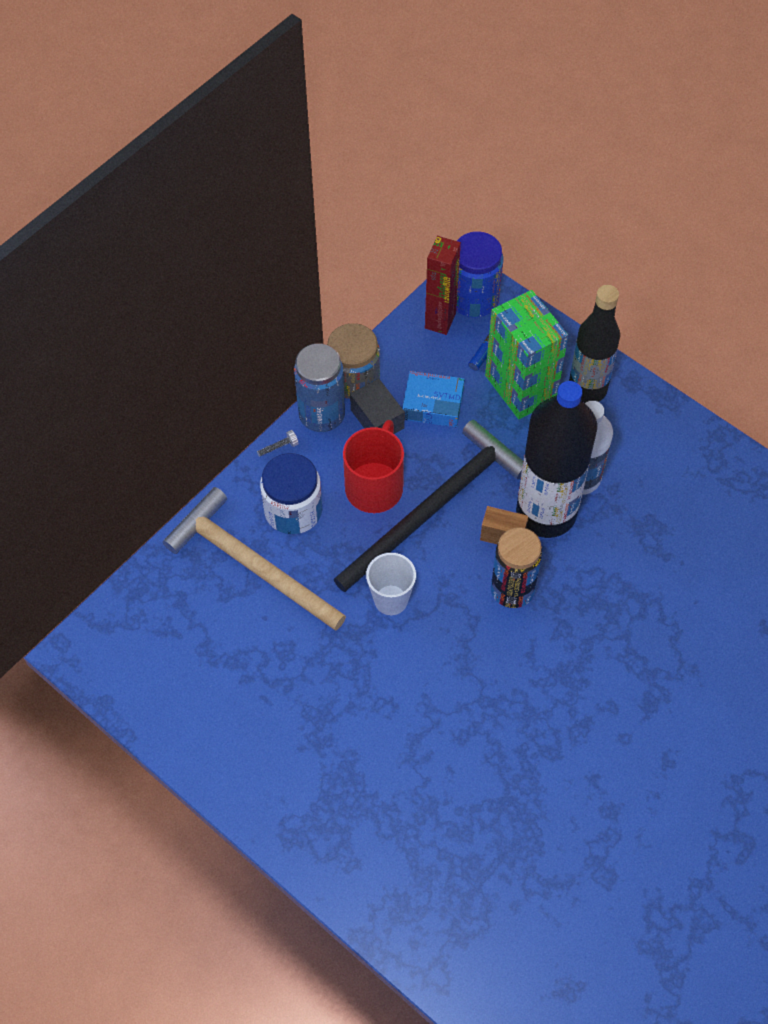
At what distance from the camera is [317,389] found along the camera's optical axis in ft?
6.745

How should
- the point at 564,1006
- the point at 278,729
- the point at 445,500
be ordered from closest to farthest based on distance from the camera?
the point at 564,1006, the point at 278,729, the point at 445,500

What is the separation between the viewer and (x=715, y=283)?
316.3 centimetres

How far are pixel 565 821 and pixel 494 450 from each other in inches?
21.64

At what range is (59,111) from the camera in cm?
341.3

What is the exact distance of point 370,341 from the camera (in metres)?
2.126

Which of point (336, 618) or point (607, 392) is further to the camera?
point (607, 392)

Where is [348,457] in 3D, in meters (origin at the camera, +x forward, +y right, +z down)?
(2.072, -0.051, -0.078)

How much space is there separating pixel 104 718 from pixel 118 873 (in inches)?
27.68

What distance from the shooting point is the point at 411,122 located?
3.392 meters

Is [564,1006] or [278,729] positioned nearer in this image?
[564,1006]

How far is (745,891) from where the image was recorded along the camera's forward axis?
72.10 inches

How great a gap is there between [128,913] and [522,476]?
110.0 centimetres

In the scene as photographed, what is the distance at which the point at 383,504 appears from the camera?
207.7 centimetres

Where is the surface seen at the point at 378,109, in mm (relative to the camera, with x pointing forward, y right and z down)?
(3412, -13, -944)

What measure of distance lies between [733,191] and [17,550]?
1.807 m

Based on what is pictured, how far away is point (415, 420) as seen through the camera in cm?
216.7
